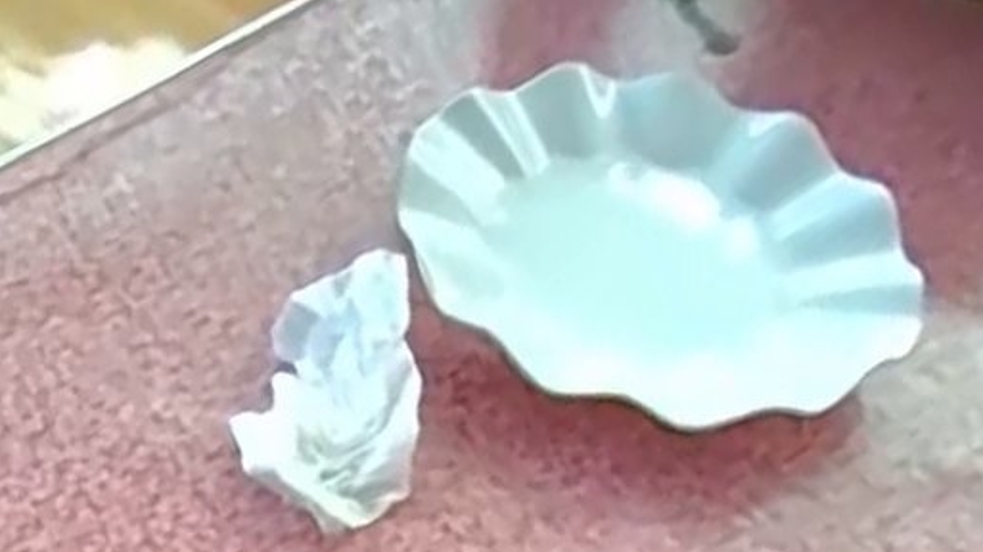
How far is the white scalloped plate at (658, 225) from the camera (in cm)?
55.1
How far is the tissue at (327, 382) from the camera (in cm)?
48.6
